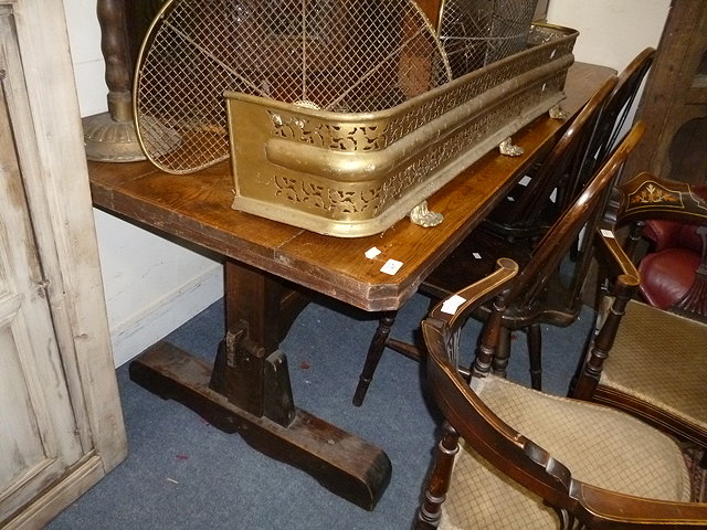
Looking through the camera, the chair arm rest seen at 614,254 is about 2.24 m away.
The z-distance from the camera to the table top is 1.83 m.
